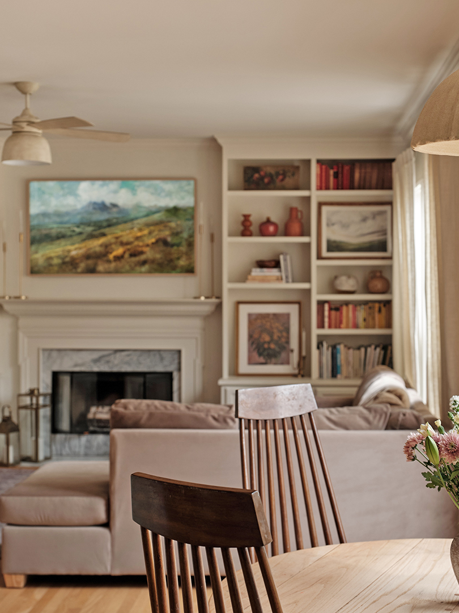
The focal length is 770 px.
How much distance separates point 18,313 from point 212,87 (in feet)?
9.43

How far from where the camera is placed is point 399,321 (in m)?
6.14

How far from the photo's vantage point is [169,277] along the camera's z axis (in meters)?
6.73

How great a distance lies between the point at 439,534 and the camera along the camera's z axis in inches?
135

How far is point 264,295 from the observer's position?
666 centimetres

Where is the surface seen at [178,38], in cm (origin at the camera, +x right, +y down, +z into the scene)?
(-25, -135, 397)

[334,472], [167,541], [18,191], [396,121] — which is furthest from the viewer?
[18,191]

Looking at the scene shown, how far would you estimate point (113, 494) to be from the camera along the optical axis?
3.54 metres

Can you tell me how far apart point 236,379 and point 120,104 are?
2.34m

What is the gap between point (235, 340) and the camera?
6549 mm

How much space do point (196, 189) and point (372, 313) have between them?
1.84 meters

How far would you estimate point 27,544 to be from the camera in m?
3.62

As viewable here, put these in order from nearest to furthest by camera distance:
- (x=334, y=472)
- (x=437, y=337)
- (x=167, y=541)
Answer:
1. (x=167, y=541)
2. (x=334, y=472)
3. (x=437, y=337)

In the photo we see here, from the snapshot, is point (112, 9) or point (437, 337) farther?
point (437, 337)

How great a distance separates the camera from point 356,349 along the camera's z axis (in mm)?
6466

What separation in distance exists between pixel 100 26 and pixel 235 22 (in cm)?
65

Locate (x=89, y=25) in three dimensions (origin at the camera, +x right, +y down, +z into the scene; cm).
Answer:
(-67, -134, 379)

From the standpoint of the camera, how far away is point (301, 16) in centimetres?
363

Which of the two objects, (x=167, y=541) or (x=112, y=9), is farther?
(x=112, y=9)

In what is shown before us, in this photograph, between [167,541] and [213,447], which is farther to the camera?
[213,447]

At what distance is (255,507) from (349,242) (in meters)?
5.69

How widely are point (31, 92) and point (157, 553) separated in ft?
14.0

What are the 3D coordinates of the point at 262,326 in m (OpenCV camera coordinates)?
(0.28, 0.18, 6.56)
